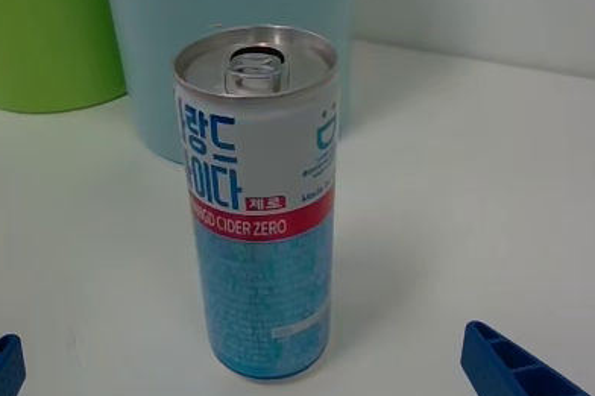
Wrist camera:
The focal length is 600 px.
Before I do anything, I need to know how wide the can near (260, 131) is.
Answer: Roughly 47 mm
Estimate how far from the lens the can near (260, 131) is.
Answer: Roughly 171 mm
